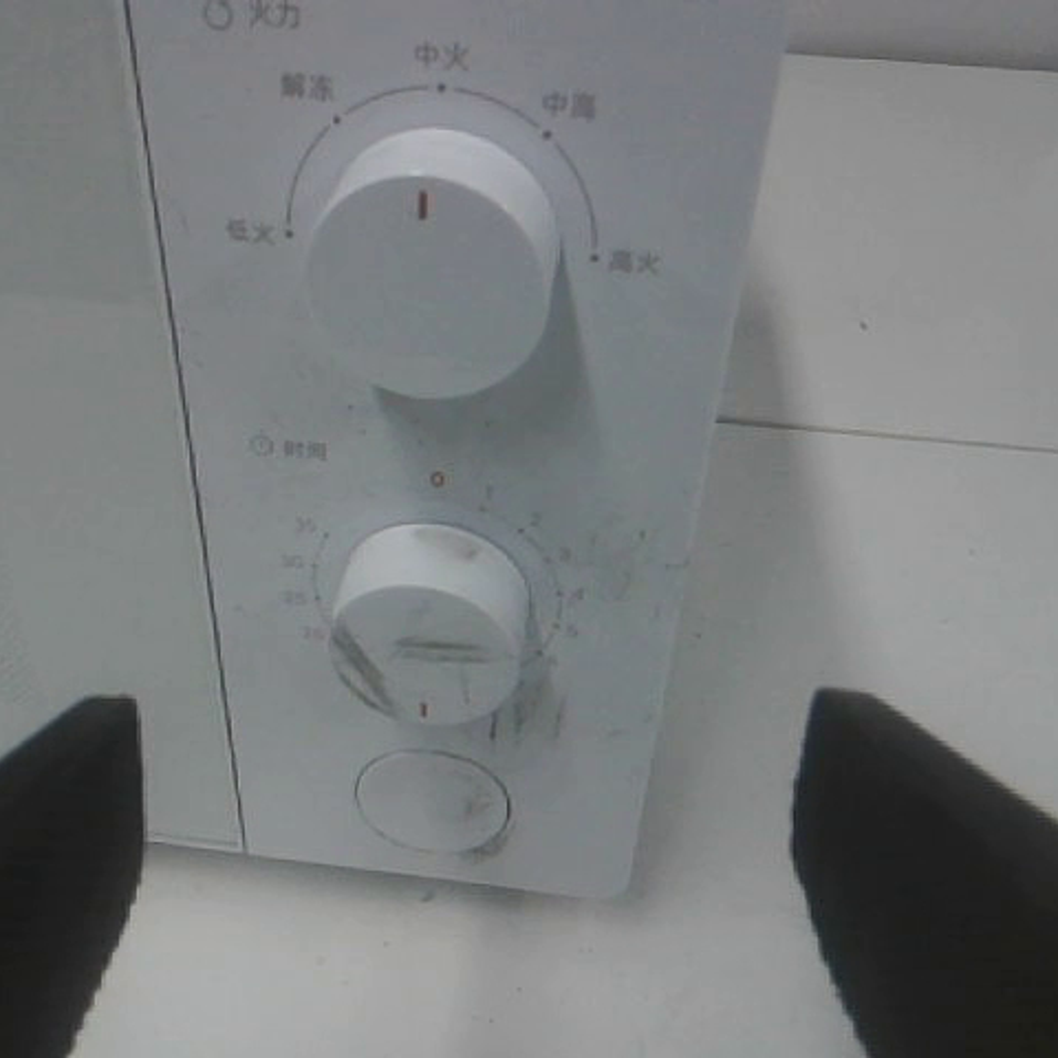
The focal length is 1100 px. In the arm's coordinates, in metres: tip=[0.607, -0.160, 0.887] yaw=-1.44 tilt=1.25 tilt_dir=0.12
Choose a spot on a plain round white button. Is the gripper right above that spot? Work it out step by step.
Plain round white button: at (433, 801)
Where the gripper would land: below the picture
Gap right in the picture ≈ 0.001 m
Gap up in the picture ≈ 0.075 m
Picture right, in the arm's axes = (cos(yaw), sin(yaw)) = (cos(-1.44), sin(-1.44)) = (0.130, -0.991)
Picture up, in the arm's axes = (-sin(yaw), cos(yaw)) = (0.991, 0.130)
Move = gap right × picture right + gap up × picture up = 0.001 × (0.130, -0.991) + 0.075 × (0.991, 0.130) = (0.074, 0.009) m
Target = tip + move = (0.607, -0.160) + (0.074, 0.009) = (0.681, -0.151) m
Length of the move = √(0.074² + 0.009²) = 0.075 m
Lined up (within 0.02 m)? 0.075 ≥ 0.02, so no
